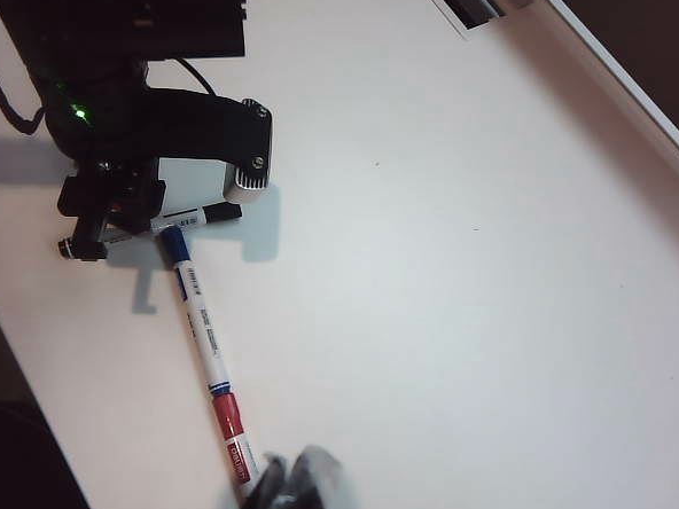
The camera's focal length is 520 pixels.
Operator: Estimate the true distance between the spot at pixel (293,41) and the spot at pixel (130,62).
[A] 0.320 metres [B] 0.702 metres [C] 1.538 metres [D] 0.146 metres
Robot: A
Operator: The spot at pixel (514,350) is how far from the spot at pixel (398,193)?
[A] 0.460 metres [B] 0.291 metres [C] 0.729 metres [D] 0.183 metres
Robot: D
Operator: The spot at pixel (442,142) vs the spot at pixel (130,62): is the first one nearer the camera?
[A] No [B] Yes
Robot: A
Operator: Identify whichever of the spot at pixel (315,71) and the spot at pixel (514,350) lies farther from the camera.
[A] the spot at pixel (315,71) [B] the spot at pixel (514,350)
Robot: A
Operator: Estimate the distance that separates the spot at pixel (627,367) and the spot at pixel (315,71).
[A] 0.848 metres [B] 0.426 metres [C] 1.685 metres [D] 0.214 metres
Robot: B
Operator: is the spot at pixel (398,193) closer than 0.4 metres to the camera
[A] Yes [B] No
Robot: B
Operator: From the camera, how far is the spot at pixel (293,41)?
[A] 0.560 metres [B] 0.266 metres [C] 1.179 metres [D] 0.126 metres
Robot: A
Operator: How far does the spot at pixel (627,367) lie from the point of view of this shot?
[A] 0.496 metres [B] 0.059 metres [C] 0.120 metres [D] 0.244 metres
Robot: A
